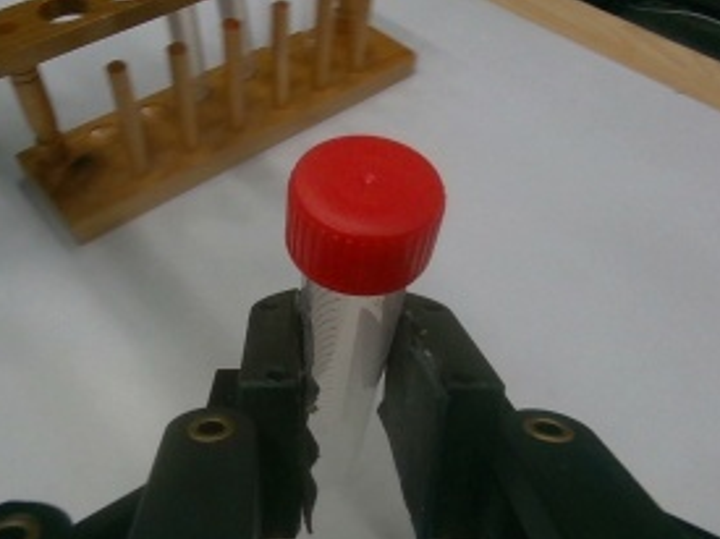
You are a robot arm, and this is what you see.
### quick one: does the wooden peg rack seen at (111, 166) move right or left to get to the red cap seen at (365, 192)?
Right.

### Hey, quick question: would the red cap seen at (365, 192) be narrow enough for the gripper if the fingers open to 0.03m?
Yes.

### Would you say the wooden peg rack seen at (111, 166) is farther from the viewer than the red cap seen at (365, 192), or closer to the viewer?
Farther.

